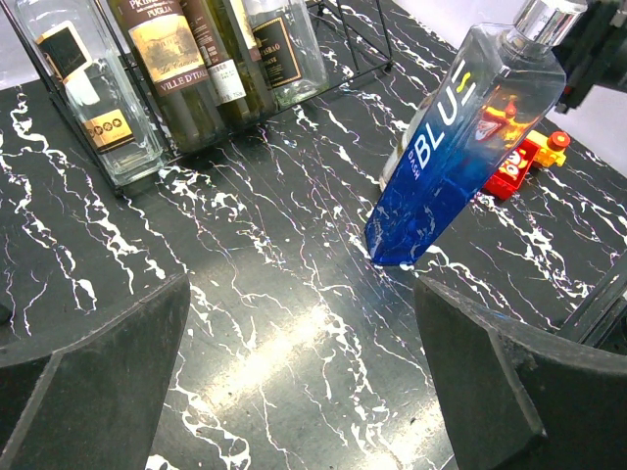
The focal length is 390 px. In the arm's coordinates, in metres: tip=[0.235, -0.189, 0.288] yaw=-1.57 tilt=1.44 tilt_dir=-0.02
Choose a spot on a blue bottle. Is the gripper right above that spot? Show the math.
Blue bottle: pixel (441, 166)
Spot straight below the gripper: (258, 402)
Gap right in the image ≈ 0.130 m
Gap up in the image ≈ 0.158 m
Image right, in the arm's axes = (cos(yaw), sin(yaw)) = (cos(-1.57), sin(-1.57)) = (0.001, -1.000)
Image up, in the arm's axes = (-sin(yaw), cos(yaw)) = (1.000, 0.001)
Move = gap right · image right + gap up · image up = 0.130 · (0.001, -1.000) + 0.158 · (1.000, 0.001) = (0.158, -0.130) m
Target = tip + move = (0.235, -0.189) + (0.158, -0.130) = (0.393, -0.319) m
Length of the move = √(0.158² + (-0.130)²) = 0.205 m
Lined up (within 0.02 m)? 0.205 ≥ 0.02, so no
